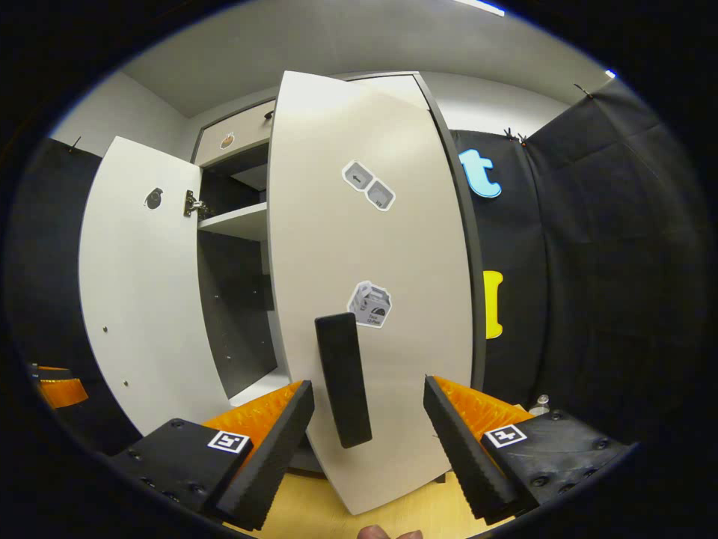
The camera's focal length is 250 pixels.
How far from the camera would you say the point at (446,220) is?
295 millimeters
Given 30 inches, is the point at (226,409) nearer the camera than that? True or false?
True
